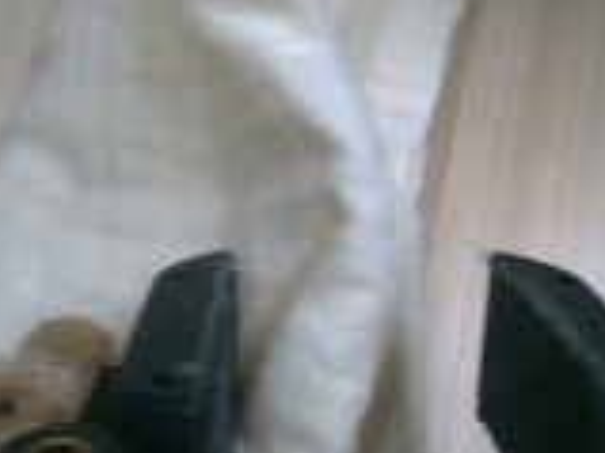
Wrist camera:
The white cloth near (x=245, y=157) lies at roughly 4.8 in from the camera.
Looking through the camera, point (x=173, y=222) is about 4.5 in away.
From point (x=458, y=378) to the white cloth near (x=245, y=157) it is 1.9 in.
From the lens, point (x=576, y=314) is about 3.3 in away.
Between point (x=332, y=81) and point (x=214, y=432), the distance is 2.5 in.
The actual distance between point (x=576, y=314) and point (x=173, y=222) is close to 2.2 in.
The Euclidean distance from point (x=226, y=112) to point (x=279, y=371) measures 1.7 in.
